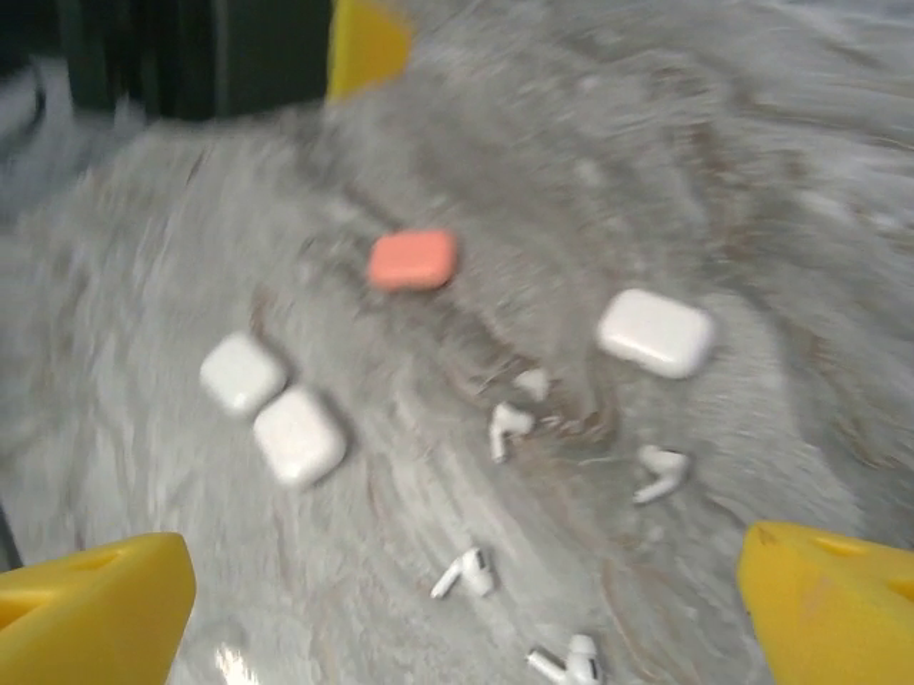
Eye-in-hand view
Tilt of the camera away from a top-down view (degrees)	36
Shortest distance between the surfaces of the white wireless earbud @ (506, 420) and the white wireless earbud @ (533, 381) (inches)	0.6
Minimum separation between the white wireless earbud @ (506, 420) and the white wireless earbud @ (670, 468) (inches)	2.2
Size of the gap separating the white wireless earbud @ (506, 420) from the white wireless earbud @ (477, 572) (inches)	1.9
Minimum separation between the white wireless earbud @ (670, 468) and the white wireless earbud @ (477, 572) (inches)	3.1
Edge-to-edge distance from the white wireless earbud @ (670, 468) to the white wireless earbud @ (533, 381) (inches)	2.4
